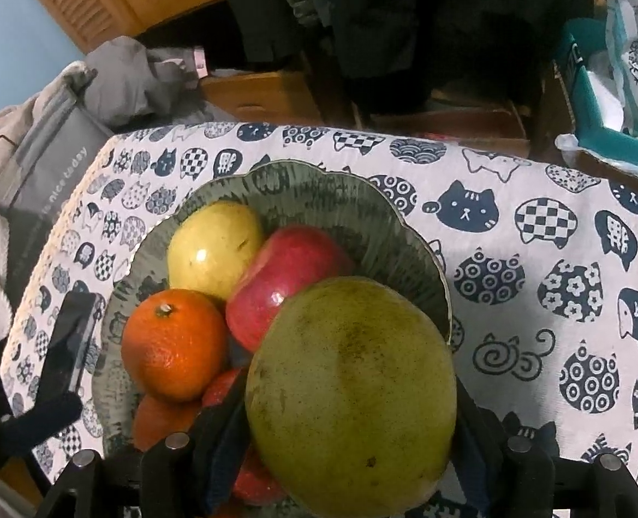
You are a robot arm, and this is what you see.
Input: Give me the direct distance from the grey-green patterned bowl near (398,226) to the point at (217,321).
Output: 10.5 cm
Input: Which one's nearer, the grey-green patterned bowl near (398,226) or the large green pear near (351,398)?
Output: The large green pear
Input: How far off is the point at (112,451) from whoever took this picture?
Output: 17.2 cm
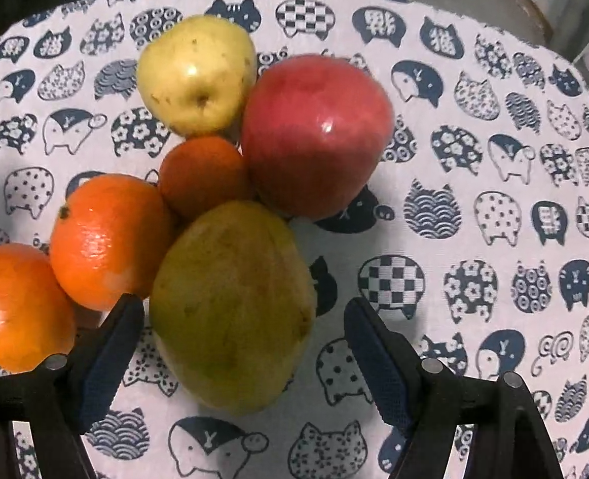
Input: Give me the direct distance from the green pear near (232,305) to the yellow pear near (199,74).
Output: 9.3 cm
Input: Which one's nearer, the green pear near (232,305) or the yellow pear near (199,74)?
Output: The green pear
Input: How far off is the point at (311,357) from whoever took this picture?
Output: 14.9 cm
